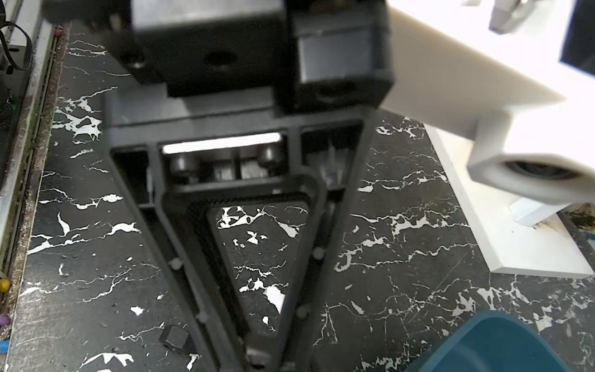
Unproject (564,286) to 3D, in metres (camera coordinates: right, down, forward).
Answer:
(0.339, 0.122, 0.433)

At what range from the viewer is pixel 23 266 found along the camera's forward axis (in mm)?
220

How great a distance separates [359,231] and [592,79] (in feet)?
0.921

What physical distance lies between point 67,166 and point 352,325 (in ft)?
1.042

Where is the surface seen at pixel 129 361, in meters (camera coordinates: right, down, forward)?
(-0.128, 0.125, 0.213)

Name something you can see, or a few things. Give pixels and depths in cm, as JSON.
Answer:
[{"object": "small dark hex nut", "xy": [174, 339], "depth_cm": 23.0}]

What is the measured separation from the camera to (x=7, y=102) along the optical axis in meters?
0.277

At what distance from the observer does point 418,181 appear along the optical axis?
1.485 ft

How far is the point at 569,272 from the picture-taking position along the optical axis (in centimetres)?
43.3

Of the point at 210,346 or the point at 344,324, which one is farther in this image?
the point at 344,324

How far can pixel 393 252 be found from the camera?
0.365m

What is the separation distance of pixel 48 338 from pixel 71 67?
0.301 metres

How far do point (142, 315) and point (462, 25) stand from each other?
10.38 inches

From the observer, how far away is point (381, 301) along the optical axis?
322mm

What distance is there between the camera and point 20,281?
21.4 centimetres

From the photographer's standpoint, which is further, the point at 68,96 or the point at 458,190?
the point at 458,190

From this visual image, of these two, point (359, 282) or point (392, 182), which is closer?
point (359, 282)

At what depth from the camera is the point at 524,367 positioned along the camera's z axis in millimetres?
288
